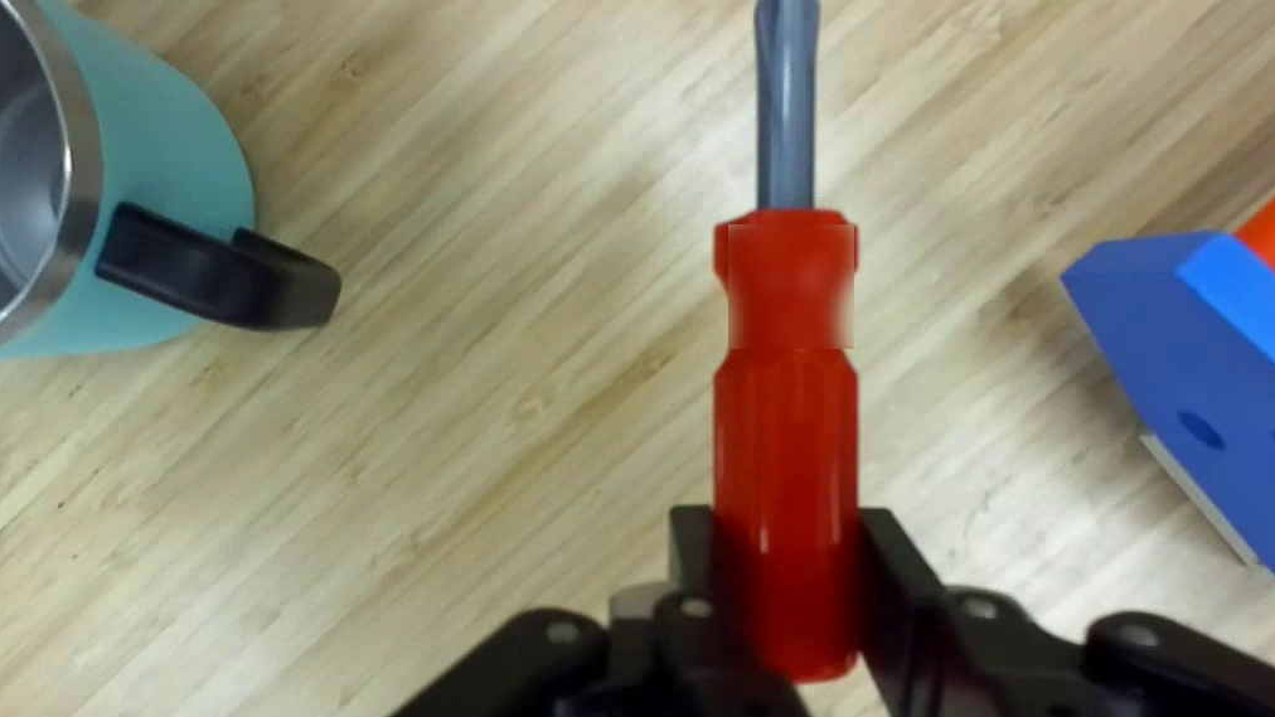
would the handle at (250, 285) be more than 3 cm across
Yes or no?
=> No.
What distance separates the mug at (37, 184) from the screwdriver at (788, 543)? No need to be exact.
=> 26 cm.
